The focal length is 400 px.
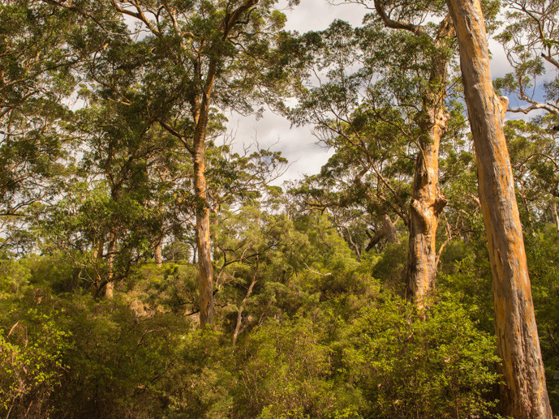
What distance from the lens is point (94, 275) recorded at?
10543 mm

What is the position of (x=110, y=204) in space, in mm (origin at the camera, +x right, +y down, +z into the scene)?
(-3621, -103, 8685)

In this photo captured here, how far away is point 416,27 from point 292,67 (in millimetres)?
3427

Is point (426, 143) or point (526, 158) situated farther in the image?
point (526, 158)

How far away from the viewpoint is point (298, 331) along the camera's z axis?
24.9 feet

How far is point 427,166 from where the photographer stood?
8671mm

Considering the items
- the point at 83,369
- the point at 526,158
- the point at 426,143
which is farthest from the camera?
the point at 526,158

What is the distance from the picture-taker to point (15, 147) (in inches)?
368

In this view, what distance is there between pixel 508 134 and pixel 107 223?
56.1ft

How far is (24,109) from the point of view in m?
12.6

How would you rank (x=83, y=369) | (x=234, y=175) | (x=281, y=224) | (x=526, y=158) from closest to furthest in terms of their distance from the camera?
(x=83, y=369) → (x=234, y=175) → (x=526, y=158) → (x=281, y=224)

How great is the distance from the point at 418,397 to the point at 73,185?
7.90m

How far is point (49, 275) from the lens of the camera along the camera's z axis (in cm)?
2221

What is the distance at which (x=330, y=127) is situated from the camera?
10.6m

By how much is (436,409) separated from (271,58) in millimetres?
10020

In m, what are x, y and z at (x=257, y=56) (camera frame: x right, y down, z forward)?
(-0.66, -4.62, 12.22)

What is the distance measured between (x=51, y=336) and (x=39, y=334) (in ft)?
0.55

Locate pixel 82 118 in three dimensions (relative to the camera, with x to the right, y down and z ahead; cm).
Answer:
(-514, -237, 1057)

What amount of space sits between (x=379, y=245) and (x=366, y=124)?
19.0 m

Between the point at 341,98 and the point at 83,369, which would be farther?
the point at 341,98

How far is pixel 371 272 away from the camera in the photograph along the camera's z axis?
16.6 m

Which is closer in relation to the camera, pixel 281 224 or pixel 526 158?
pixel 526 158

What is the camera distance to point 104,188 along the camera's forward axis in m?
9.32
